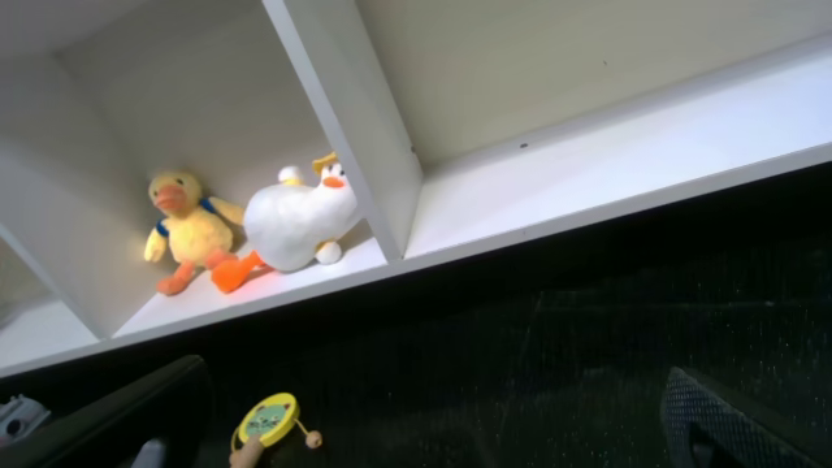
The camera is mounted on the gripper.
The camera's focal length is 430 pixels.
Q: In a top-to-bottom list of what's in the photo, would the rattle be placed ahead of the yellow plush duck located at (186, 233)?
A: No.
Q: After mirroring the image top-to-bottom, which would appear higher, the white plush duck located at (298, 222) or the rattle?
A: The rattle.
